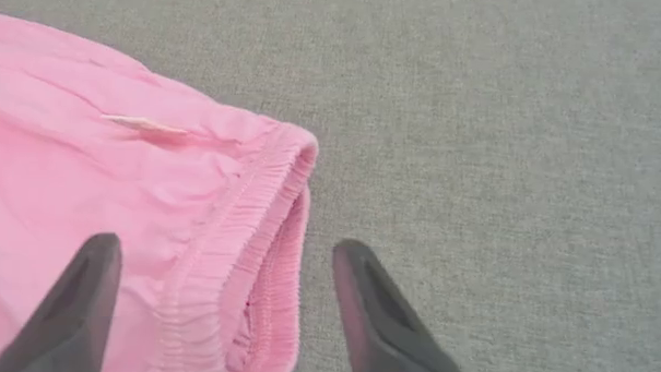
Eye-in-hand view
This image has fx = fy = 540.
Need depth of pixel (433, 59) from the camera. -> 12 inches.
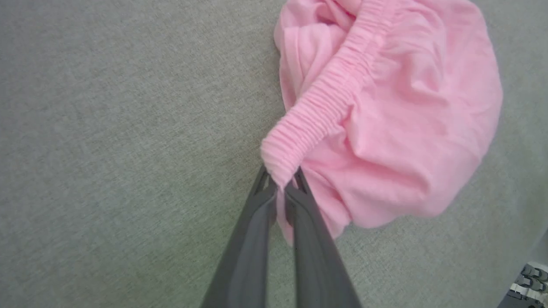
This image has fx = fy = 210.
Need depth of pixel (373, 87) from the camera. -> 5 inches.
